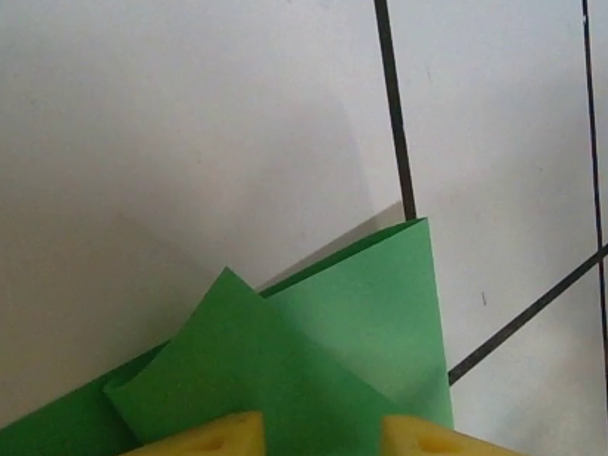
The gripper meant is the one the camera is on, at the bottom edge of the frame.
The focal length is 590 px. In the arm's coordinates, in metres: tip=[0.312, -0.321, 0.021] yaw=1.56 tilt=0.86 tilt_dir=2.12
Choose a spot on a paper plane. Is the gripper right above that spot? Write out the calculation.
Paper plane: at (328, 346)
Where the gripper would land: (301, 436)
Offset right in the picture ≈ 0.011 m
Offset up in the picture ≈ 0.012 m
Picture right, in the arm's axes = (cos(yaw), sin(yaw)) = (cos(1.56), sin(1.56)) = (0.011, 1.000)
Picture up, in the arm's axes = (-sin(yaw), cos(yaw)) = (-1.000, 0.011)
Move = offset right × picture right + offset up × picture up = 0.011 × (0.011, 1.000) + 0.012 × (-1.000, 0.011) = (-0.012, 0.011) m
Target = tip + move = (0.312, -0.321) + (-0.012, 0.011) = (0.300, -0.310) m
Length of the move = √((-0.012)² + 0.011²) = 0.016 m
Lined up (within 0.02 m)? 0.016 < 0.02, so yes
